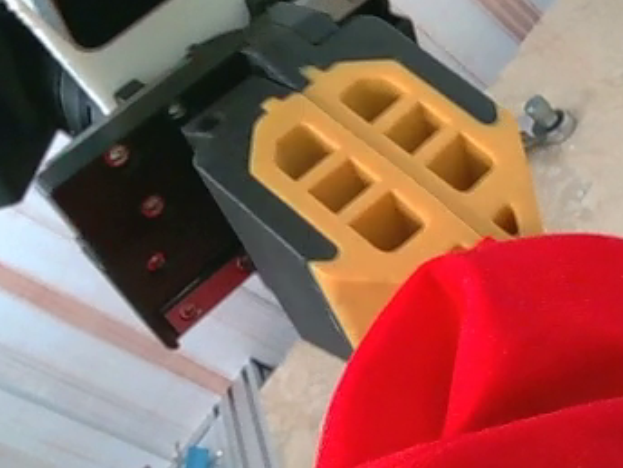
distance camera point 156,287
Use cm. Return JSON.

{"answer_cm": 17.2}

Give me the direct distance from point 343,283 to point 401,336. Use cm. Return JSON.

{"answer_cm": 2.7}

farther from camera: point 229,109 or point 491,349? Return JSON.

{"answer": "point 229,109"}

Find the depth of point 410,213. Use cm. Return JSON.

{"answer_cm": 13.4}

